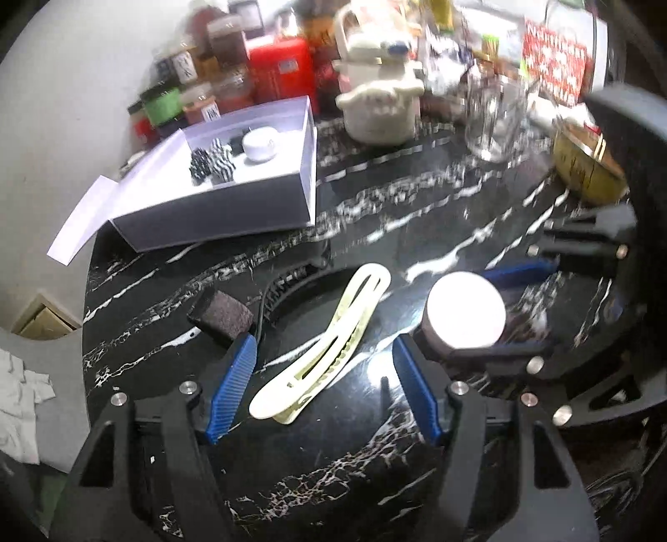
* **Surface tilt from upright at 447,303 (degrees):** 89
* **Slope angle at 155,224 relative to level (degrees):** 89
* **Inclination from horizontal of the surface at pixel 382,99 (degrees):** 84
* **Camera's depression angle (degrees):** 54
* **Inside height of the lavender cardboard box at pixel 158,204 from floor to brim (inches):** 2.2
